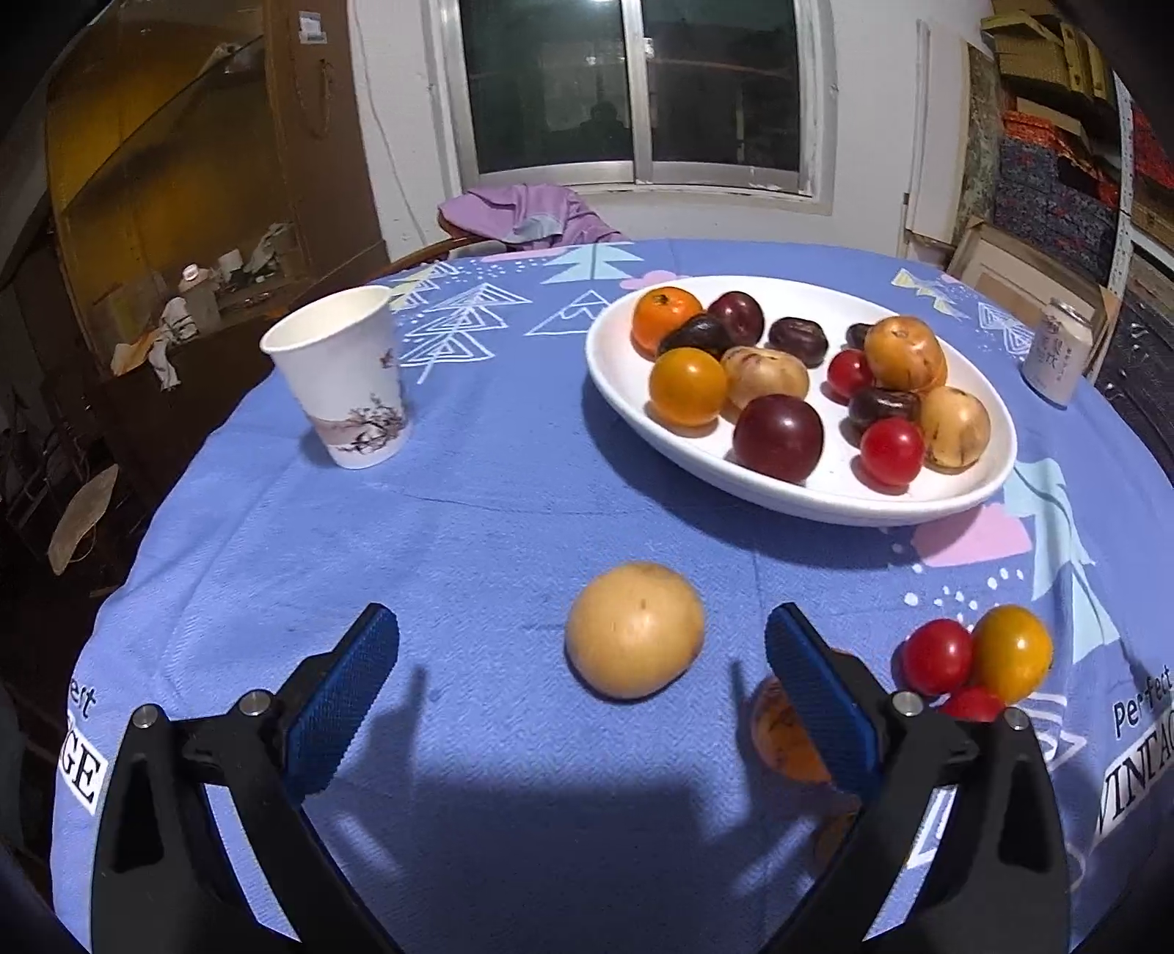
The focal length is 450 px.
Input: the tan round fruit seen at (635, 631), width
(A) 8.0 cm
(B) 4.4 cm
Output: (B)
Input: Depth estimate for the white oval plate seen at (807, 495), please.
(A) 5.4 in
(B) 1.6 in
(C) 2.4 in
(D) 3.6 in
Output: (A)
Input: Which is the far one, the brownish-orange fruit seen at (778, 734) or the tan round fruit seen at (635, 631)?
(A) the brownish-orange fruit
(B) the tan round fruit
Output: (B)
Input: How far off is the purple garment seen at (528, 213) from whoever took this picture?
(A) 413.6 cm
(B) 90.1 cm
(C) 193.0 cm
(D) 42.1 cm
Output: (B)
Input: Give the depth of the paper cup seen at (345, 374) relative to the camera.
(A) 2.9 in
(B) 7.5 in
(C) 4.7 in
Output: (B)
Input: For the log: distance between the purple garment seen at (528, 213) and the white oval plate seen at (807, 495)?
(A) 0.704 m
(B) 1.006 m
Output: (B)
